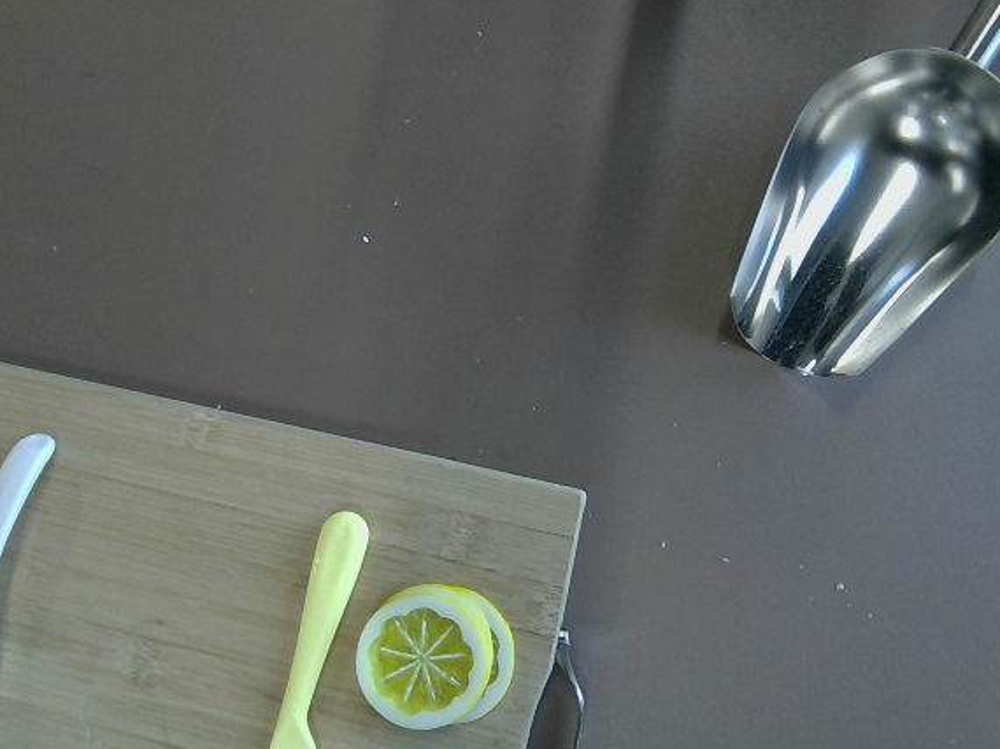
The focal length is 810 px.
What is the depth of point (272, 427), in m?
0.386
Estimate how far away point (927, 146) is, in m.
0.354
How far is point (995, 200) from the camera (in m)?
0.341
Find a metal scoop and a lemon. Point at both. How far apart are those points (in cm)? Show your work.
Metal scoop: pixel (900, 174), depth ≈ 35.9 cm
Lemon: pixel (425, 651), depth ≈ 35.6 cm
Gap in the image plane ≈ 29.7 cm
Depth gap = 35.9 - 35.6 = 0.3 cm
Total distance = sqrt(gap in the image plane^2 + depth gap^2) = sqrt(29.7^2 + 0.3^2) = 29.7 cm
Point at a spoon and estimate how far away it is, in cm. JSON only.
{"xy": [23, 467], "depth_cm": 38.3}
